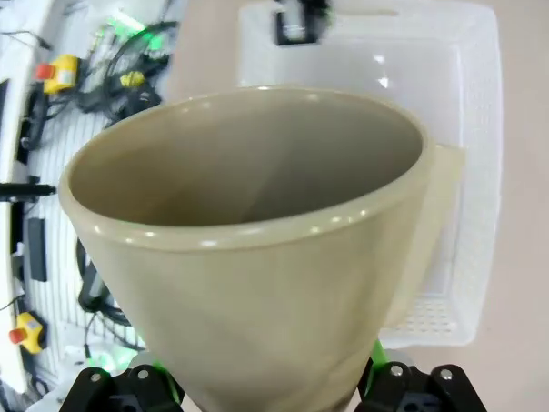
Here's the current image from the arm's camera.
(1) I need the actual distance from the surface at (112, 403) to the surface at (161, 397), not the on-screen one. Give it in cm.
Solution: 1.9 centimeters.
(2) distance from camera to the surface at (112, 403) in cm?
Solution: 8.0 centimeters.
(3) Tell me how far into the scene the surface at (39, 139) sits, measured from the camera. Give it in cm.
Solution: 62.0 centimeters.
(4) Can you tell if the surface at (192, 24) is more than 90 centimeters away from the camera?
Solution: No.
